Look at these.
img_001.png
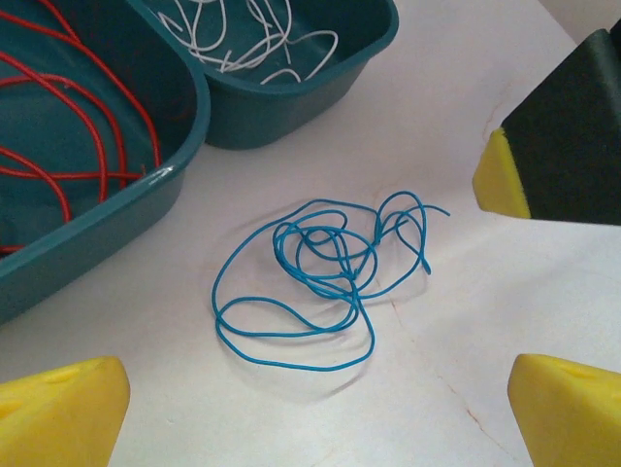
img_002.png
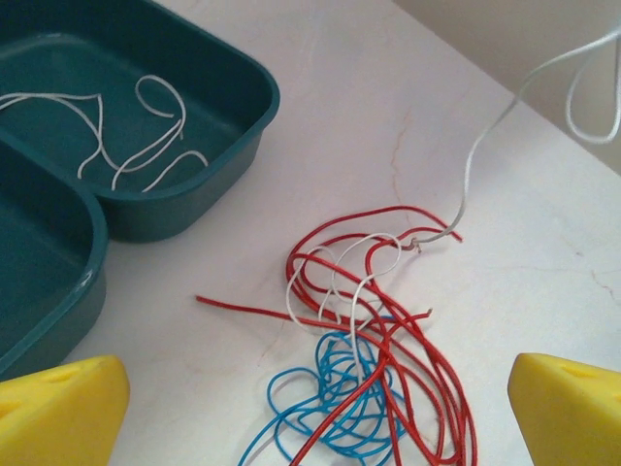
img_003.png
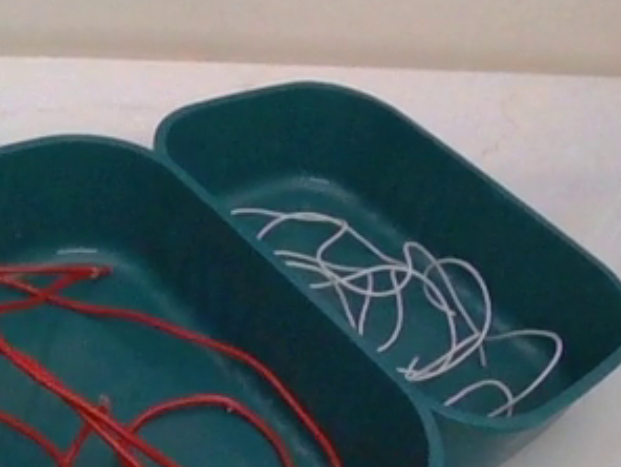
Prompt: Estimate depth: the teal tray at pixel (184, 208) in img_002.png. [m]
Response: 0.226 m

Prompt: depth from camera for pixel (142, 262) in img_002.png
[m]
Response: 0.242 m

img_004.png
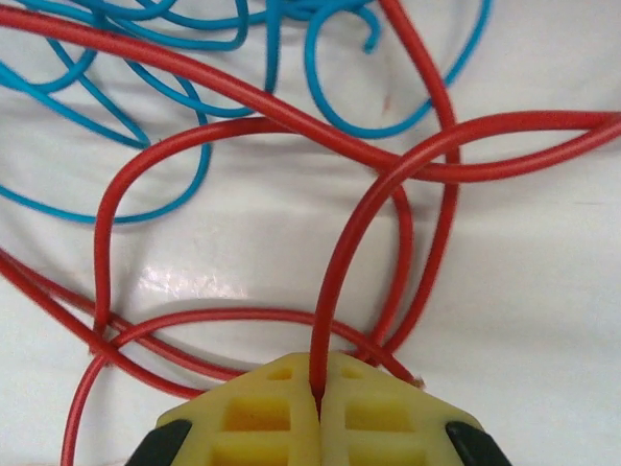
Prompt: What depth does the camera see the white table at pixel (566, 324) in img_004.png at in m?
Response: 0.097 m

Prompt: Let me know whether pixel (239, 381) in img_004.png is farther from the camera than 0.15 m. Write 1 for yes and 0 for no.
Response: 0

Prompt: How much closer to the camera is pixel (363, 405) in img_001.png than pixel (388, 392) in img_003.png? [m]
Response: 0.122 m

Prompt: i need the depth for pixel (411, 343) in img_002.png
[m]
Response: 0.261 m

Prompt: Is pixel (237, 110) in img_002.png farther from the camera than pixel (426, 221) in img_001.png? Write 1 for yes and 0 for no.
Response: 1

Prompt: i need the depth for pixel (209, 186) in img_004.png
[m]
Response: 0.095 m

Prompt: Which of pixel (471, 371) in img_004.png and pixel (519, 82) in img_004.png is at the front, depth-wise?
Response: pixel (519, 82) in img_004.png

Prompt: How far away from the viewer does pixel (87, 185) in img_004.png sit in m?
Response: 0.099 m

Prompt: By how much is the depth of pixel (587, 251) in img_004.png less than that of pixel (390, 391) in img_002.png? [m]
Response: 0.132 m

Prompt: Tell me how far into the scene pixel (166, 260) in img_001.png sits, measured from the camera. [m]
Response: 0.194 m

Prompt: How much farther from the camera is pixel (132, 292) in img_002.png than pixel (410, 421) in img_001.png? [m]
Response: 0.031 m

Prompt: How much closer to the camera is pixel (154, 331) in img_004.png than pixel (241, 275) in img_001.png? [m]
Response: 0.095 m

